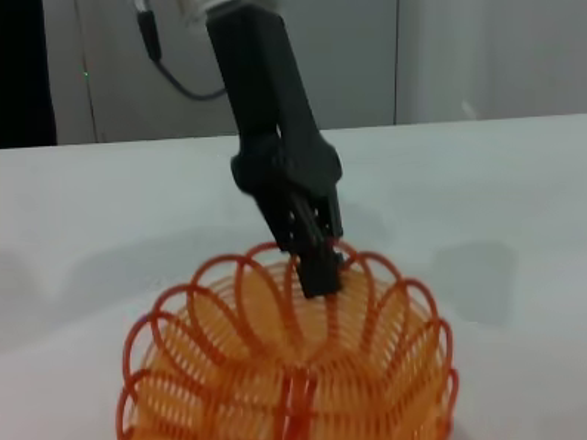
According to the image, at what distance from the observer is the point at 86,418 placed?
18.25 inches

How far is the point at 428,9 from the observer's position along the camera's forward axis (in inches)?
54.99

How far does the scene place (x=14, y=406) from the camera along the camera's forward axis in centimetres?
47.1

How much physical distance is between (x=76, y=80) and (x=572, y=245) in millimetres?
1131

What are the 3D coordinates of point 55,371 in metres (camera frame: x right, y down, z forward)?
(-0.128, 0.082, 0.496)

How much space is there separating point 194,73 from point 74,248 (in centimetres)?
102.5

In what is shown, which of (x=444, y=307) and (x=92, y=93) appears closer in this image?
(x=444, y=307)

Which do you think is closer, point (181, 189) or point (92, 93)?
point (181, 189)

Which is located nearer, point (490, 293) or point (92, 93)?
point (490, 293)

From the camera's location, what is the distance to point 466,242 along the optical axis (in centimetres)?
62.6

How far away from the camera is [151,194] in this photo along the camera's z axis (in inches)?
26.93

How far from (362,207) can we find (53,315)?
0.241 meters

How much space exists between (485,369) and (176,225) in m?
0.250

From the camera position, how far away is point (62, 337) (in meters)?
0.524

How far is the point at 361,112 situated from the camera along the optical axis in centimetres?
169.4

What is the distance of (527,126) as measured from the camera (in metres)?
0.817

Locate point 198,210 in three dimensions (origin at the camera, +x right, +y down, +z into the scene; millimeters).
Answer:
(-69, -7, 661)

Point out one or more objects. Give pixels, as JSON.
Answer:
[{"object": "basket", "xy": [287, 417]}]
